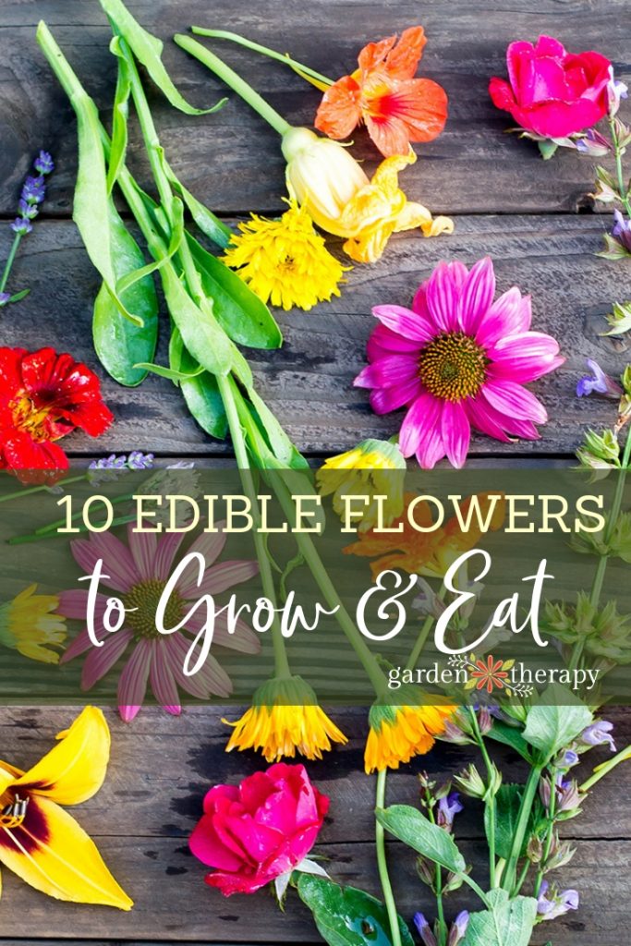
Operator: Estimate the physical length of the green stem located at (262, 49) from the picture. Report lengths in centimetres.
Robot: The estimated length of the green stem located at (262, 49) is 6.5 centimetres.
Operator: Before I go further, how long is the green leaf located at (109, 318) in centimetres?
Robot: In the real world, the longest dimension of the green leaf located at (109, 318) is about 8.0 centimetres.
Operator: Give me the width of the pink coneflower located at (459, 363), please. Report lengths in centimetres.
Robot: A gripper closing on the pink coneflower located at (459, 363) needs an opening of about 8.8 centimetres.
